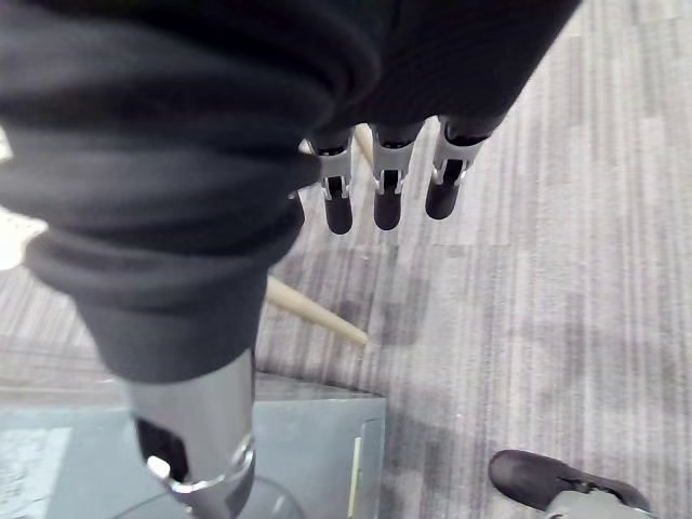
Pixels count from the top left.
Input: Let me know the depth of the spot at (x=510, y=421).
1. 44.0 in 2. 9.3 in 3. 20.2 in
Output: 3
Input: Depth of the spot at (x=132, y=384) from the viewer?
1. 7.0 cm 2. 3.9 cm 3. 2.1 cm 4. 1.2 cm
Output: 1
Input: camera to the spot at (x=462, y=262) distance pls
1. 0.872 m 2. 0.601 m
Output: 2
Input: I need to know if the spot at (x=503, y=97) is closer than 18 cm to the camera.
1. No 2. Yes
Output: 2
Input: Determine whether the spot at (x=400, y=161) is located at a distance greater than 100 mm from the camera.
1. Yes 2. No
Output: 1
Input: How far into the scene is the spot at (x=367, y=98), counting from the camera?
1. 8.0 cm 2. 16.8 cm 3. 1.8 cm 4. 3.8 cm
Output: 1
